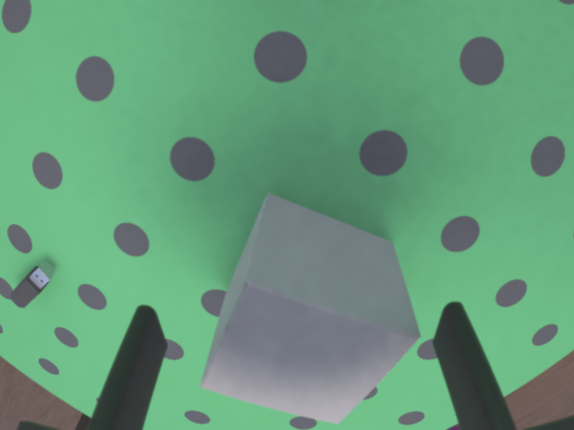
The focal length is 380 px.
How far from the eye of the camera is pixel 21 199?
0.145 metres

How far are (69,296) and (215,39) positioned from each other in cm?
14.4

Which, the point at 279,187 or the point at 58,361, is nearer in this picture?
the point at 279,187

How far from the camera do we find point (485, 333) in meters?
0.165

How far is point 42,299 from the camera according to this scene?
175 millimetres

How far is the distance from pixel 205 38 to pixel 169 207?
6.5 centimetres

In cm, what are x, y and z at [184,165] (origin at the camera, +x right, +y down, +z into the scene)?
(-3.7, -1.8, 13.3)

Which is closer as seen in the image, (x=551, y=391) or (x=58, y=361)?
(x=58, y=361)

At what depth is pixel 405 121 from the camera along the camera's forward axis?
0.120 m

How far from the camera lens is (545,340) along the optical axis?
0.551 feet

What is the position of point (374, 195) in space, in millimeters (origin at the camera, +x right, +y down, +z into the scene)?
(31, -7, 134)

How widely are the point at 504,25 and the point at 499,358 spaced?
0.543 ft

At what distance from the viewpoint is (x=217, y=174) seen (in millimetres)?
134

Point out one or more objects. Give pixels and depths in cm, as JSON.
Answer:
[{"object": "plug", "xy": [32, 285], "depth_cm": 15.4}, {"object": "block", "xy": [309, 315], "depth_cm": 9.5}]

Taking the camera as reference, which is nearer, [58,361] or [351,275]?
[351,275]

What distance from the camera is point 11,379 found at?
5.748ft

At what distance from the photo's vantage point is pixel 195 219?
143mm
